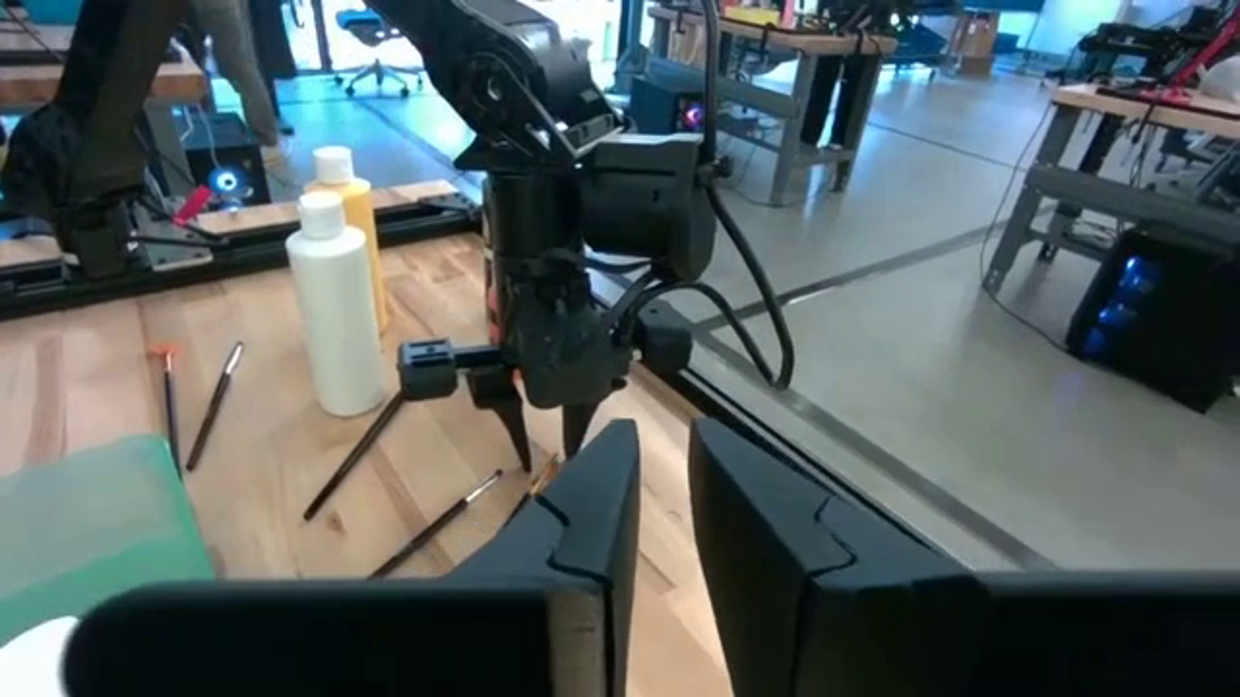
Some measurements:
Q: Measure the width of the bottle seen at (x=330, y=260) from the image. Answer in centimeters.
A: Approx. 4.5cm
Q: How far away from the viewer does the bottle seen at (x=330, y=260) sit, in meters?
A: Approx. 0.406m
